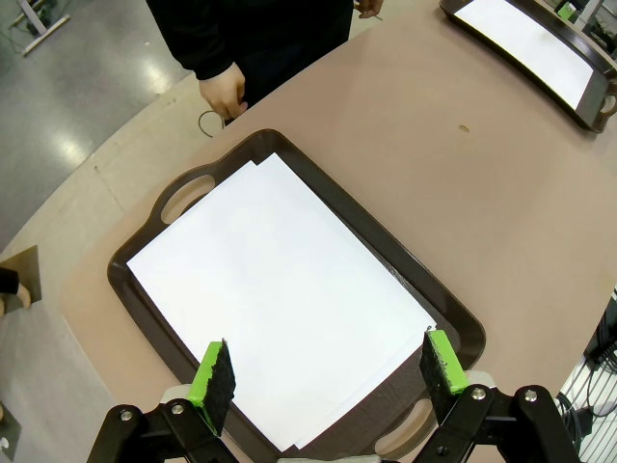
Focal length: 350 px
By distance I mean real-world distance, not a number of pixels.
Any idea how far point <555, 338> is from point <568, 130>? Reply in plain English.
It comes to 14.4 inches.
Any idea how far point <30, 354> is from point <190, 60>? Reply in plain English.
It comes to 62.9 inches.
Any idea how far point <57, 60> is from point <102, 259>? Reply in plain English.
It comes to 93.2 inches.
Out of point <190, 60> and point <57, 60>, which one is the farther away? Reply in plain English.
Point <57, 60> is more distant.
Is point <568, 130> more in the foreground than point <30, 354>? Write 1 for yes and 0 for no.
1
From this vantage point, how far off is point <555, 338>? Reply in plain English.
Around 15.3 inches.
